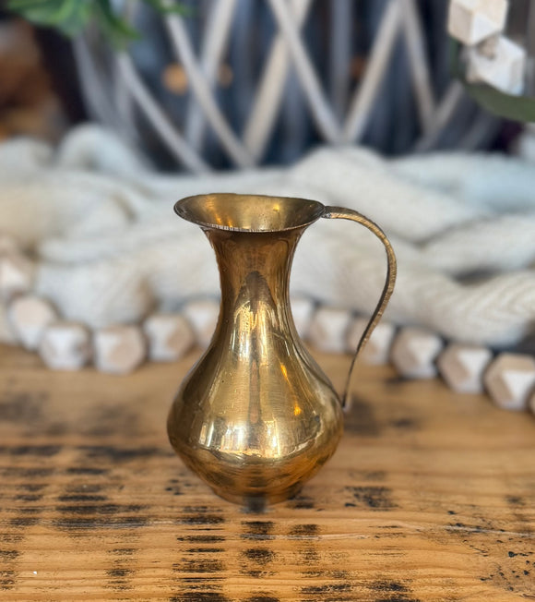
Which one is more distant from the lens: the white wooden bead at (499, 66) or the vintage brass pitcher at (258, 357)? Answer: white wooden bead
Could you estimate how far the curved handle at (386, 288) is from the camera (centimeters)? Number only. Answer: 37.5
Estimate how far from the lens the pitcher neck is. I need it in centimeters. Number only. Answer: 36.0
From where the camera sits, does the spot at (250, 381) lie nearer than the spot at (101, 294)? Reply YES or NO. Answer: YES
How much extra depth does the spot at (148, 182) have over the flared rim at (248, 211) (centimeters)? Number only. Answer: 26.6
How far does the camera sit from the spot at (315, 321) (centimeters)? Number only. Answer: 52.7
